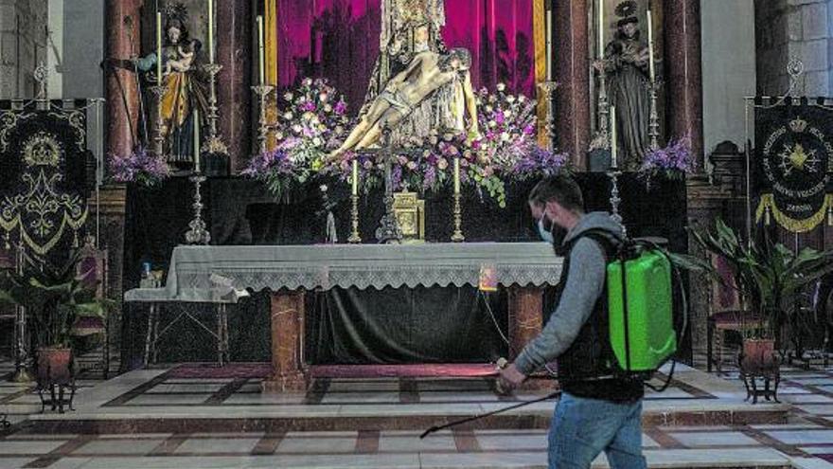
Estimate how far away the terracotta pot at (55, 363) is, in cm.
743.8
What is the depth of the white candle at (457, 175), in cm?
900.8
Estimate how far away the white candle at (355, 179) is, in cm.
922.7
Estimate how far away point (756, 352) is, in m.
7.648
